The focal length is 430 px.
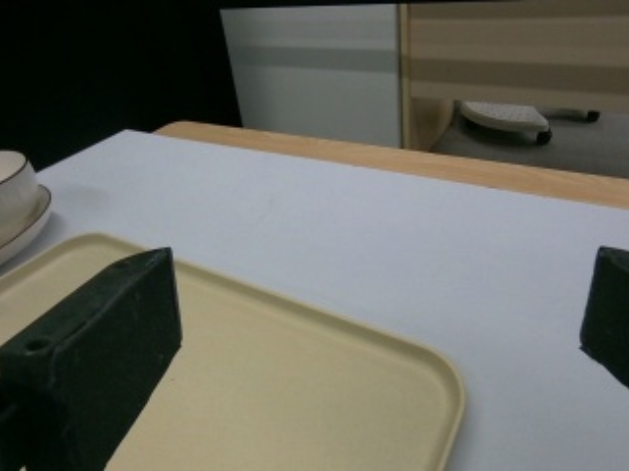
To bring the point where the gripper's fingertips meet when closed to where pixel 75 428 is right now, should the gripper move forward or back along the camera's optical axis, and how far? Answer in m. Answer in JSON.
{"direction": "back", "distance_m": 0.049}

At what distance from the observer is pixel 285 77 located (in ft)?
5.270

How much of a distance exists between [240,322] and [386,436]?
0.423 feet

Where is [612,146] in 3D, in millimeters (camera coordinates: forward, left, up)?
(1570, -1153, 346)

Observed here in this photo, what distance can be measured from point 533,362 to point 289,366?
147mm

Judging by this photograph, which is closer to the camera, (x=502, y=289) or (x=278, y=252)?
(x=502, y=289)

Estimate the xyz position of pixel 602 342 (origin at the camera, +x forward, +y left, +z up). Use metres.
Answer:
(0.081, -0.058, -0.021)

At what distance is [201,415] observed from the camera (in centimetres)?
24.8

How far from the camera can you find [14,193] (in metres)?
0.401

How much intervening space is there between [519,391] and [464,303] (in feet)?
0.239

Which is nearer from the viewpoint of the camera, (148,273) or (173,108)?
(148,273)

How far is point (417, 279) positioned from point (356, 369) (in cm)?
9.3

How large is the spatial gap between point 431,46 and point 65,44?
104.6cm

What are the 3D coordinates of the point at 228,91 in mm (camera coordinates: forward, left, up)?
(1625, 317, 542)

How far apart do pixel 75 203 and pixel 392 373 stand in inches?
16.25

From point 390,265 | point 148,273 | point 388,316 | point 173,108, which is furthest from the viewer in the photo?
point 173,108

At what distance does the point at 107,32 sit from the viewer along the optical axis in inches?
49.18

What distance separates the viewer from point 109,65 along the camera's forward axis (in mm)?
1278

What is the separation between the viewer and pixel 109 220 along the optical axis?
1.478ft

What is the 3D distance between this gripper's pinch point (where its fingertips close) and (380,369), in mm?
163

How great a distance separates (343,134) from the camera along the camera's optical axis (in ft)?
5.354

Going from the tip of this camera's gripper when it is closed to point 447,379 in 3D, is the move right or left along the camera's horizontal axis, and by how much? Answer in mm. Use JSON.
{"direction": "right", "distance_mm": 60}

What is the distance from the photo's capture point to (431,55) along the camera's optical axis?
1.336 meters

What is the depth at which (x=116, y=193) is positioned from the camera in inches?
19.76

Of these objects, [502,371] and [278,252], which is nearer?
[502,371]

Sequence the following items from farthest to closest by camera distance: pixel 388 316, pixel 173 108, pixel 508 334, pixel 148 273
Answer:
pixel 173 108
pixel 388 316
pixel 508 334
pixel 148 273

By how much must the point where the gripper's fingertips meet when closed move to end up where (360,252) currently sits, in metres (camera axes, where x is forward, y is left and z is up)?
(0.242, -0.023, -0.007)
